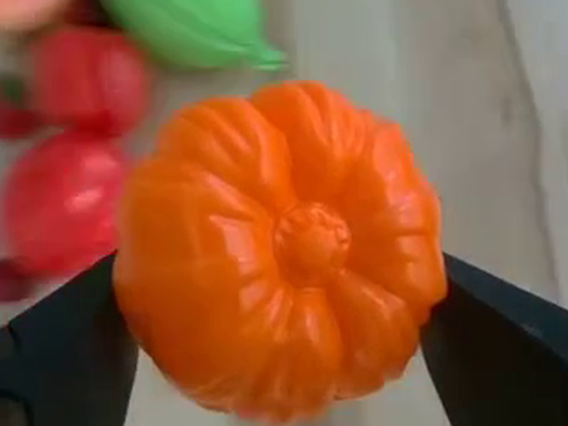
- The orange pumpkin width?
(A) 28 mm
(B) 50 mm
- B
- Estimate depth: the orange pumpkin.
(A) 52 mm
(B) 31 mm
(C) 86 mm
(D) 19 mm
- C
